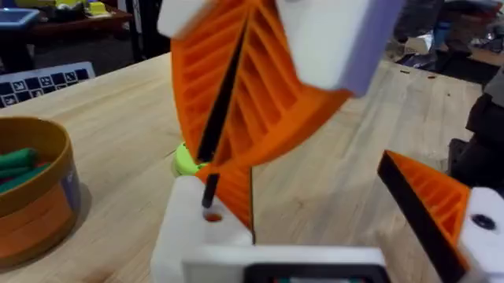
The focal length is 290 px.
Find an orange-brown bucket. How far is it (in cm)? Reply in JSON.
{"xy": [39, 204], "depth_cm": 26.0}
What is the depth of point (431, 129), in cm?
57.4
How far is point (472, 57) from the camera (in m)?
1.42
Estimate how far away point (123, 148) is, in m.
0.44
